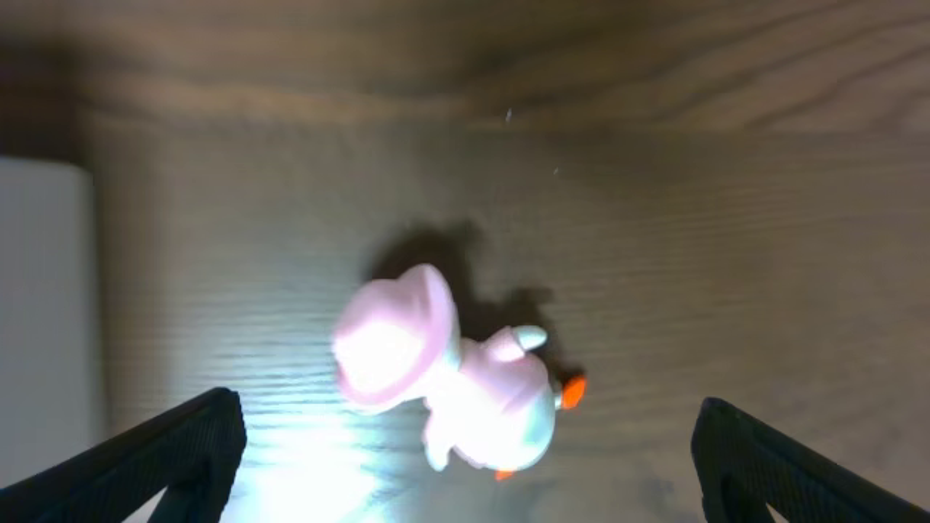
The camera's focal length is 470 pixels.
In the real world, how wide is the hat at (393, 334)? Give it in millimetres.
43

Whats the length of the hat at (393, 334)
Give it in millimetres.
63

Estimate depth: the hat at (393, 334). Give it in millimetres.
182

